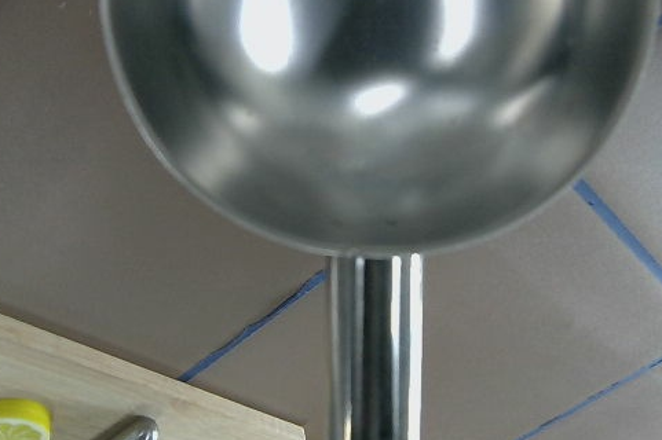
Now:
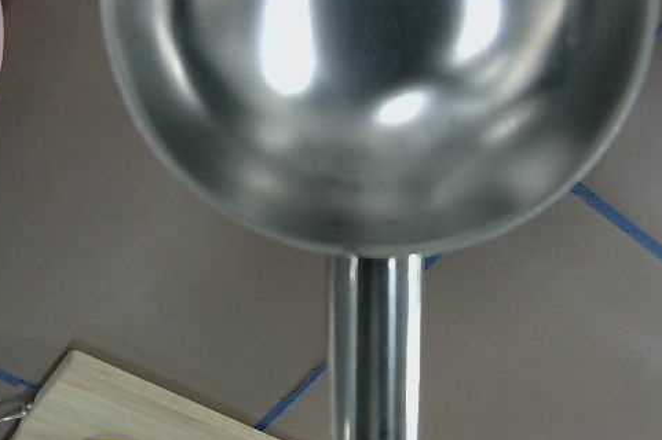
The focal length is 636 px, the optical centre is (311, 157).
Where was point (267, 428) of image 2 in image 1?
[192, 379]
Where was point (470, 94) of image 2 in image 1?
moved
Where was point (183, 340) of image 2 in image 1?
[107, 296]
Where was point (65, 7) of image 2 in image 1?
out of view
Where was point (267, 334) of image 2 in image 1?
[204, 292]
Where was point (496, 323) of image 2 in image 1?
[444, 285]
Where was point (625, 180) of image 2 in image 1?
[604, 156]
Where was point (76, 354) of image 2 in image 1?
out of view
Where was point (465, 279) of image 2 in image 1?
hidden
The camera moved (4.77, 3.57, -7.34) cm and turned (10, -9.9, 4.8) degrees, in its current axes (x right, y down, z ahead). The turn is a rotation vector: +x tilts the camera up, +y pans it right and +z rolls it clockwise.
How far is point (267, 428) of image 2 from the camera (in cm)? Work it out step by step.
In image 1: (192, 379)
Lens distortion: small
Without the rotation = (192, 379) rotated by (-10, 9.9, -4.8) degrees = (323, 514)
Parallax in y = 514 - 428 = 86 px
Pixels from centre = 514 - 157 = 357 px
Depth = (focal length * move down - pixels from centre * move ahead) / parallax = (636 * 3.57 - 357 * (-7.34)) / 86 = (2270.52 - (-2620.38)) / 86 = 4890.9 / 86 = 56.9 cm
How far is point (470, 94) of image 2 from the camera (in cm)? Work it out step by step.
In image 1: it moved, so can't triangulate
Depth by eye: about 13.2 cm
